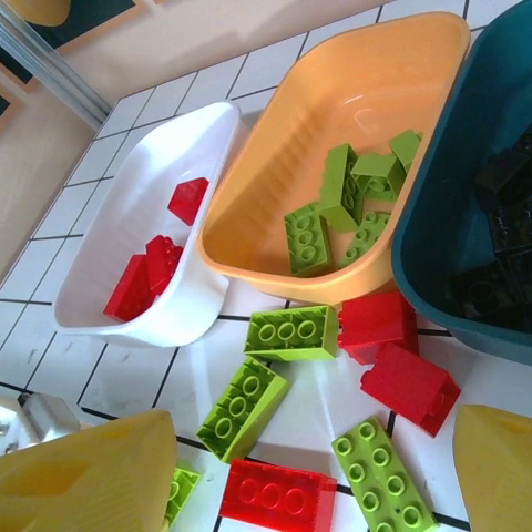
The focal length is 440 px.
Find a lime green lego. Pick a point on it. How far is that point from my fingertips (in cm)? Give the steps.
Where the fingertips would meet: at (311, 432), depth ~ 9.3 cm
Lime green lego: at (392, 504), depth ~ 22.3 cm
Ahead = object depth - fingertip depth = 22.3 - 9.3 = 13.0 cm
Right of the fingertips ~ 4.4 cm
Down from the fingertips ~ 8.6 cm
Distance = sqrt(ahead**2 + right**2 + down**2) = sqrt(13.0**2 + 4.4**2 + 8.6**2) = 16.2 cm
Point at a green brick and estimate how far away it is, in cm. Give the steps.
Position in the image: (237, 420)
Opposite edges: (220, 398), (264, 426)
Apparent span = sqrt((264 - 220)**2 + (426 - 398)**2) = 52 px
Real span ~ 3.7 cm
Distance from the camera = focal length * real span / apparent span = 440 * 3.7 / 52 = 31.3 cm
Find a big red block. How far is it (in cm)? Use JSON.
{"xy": [274, 498], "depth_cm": 24.4}
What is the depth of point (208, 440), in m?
0.288
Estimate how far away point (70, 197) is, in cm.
65.9
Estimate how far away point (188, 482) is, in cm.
28.6
